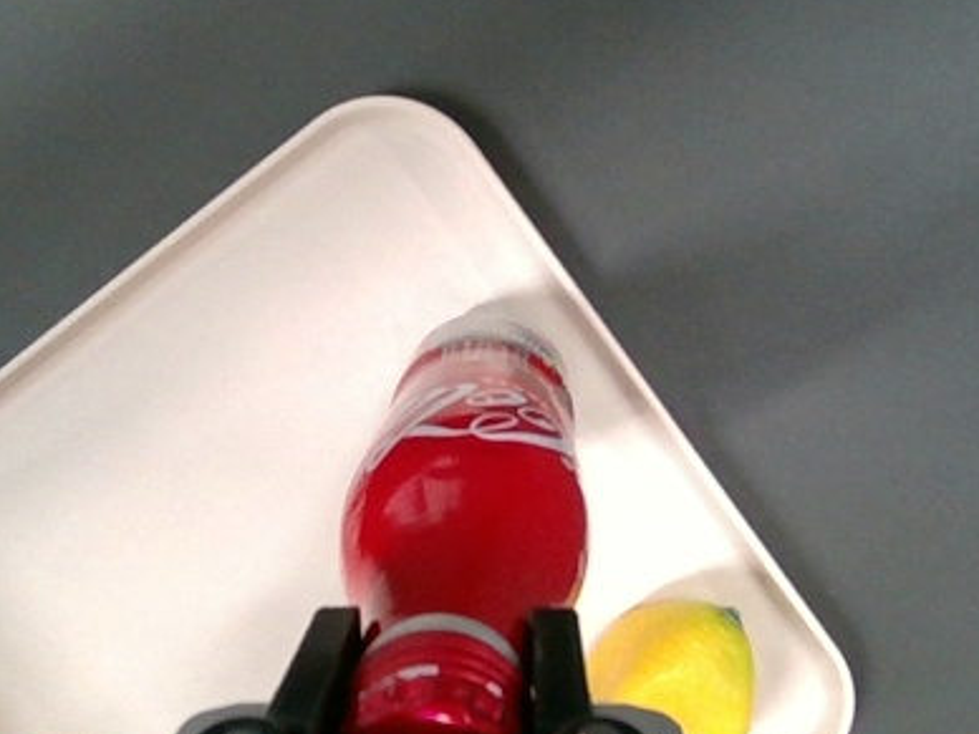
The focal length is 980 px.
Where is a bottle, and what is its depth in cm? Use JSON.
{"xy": [463, 523], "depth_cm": 16.6}
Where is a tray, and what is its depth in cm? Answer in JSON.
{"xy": [92, 561], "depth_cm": 32.8}
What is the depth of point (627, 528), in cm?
31.3
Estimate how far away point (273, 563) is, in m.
0.324
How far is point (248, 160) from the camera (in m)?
0.306
